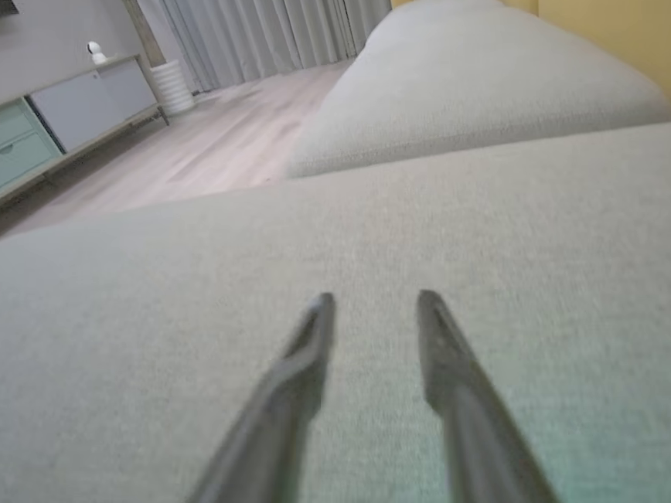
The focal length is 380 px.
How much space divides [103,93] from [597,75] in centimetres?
271.7

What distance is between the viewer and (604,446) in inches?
4.54

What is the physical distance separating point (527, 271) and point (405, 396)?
9.2 centimetres

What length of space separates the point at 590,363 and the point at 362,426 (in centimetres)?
9.4

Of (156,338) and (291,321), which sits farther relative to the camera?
(156,338)

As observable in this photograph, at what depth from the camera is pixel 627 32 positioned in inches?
23.81

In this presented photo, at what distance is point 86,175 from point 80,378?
100.16 inches

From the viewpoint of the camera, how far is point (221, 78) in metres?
3.767

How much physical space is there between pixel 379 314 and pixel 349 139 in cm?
41.3

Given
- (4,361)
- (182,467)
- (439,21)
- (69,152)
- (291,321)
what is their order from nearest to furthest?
(182,467) → (291,321) → (4,361) → (439,21) → (69,152)

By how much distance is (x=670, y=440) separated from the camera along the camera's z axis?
110mm

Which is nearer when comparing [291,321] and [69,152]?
[291,321]

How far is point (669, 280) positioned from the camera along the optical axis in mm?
158

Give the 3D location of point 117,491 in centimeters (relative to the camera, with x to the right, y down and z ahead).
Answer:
(-9.1, 10.0, 15.8)

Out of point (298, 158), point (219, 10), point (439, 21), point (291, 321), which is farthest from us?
point (219, 10)

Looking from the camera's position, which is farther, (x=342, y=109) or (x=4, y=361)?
(x=342, y=109)

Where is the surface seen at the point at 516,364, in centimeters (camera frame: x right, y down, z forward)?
(7.4, 4.6, 14.7)

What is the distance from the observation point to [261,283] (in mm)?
241

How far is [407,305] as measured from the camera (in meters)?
0.190

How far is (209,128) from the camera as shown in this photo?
2.536 metres

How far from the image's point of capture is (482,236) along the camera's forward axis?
219mm

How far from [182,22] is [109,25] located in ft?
2.789

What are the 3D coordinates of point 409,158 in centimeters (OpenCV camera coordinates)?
(10.1, -12.8, 52.2)
